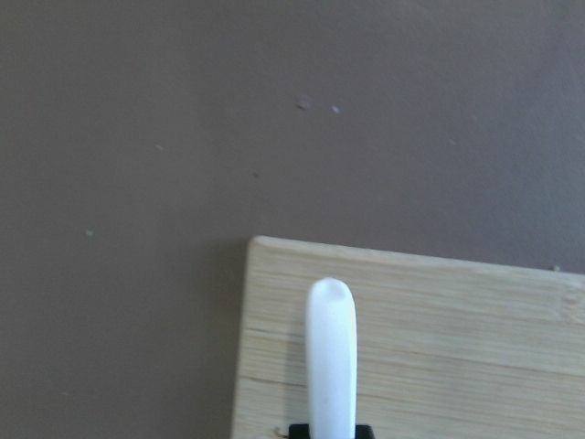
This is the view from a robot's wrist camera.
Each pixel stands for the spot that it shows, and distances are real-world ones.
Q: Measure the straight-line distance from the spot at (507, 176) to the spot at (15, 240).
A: 246 mm
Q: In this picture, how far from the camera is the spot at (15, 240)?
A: 217 mm
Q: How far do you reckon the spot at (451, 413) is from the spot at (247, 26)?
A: 201 mm
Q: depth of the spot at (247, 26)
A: 201 mm
